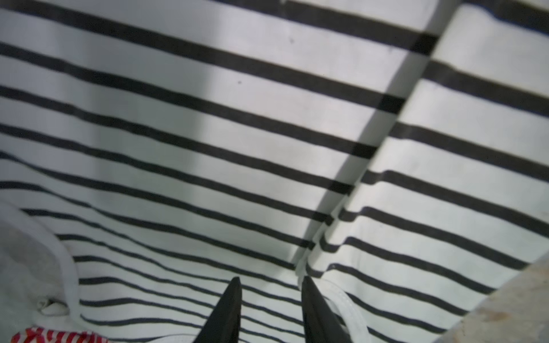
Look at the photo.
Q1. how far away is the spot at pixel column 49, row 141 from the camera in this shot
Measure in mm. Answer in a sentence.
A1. The spot at pixel column 49, row 141 appears at a camera distance of 106 mm.

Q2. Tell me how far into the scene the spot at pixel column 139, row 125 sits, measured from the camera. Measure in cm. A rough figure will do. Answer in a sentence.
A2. Looking through the camera, the spot at pixel column 139, row 125 is about 9 cm away.

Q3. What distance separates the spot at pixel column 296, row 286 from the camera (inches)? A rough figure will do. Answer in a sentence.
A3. The spot at pixel column 296, row 286 has a depth from the camera of 5 in.

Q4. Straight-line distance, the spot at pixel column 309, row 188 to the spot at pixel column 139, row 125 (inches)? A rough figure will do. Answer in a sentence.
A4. Going straight from the spot at pixel column 309, row 188 to the spot at pixel column 139, row 125 covers 3 in.

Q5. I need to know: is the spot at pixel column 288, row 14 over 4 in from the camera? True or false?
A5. false

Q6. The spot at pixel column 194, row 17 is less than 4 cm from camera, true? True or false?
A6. false

